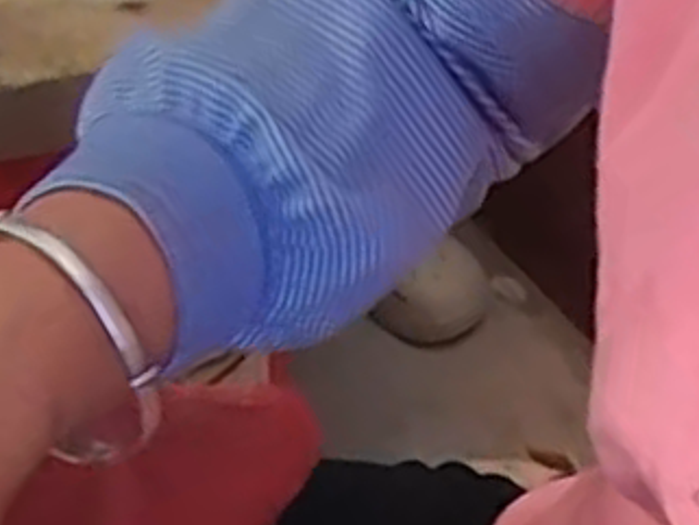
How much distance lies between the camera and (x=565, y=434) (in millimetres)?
1053

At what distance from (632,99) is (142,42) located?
0.146 metres

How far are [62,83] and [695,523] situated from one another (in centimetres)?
40.5

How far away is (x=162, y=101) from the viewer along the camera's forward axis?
0.322 m

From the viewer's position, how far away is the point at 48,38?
59.5 cm

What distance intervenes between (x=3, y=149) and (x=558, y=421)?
632 millimetres

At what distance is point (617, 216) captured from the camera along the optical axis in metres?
0.262

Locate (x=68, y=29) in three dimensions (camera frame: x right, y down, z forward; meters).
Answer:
(-0.135, -0.112, 0.609)

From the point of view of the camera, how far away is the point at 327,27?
1.107 ft

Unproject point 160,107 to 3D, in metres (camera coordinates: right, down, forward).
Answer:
(-0.047, -0.039, 0.320)

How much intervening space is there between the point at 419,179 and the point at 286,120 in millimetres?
42

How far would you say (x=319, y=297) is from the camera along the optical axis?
341 mm

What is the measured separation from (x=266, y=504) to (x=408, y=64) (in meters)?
0.134

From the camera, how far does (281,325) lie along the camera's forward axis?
0.342 meters

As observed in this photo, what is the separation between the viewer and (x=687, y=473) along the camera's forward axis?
22.4cm

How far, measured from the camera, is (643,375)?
9.50 inches

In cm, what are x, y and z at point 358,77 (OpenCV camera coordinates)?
(0.2, -4.8, 33.6)
